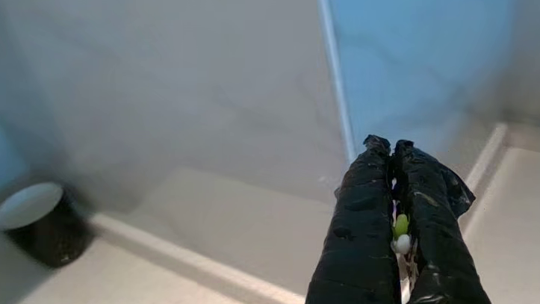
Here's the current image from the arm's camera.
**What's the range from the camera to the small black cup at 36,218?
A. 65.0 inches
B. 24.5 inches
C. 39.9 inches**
B

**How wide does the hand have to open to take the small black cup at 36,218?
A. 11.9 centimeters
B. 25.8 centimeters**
A

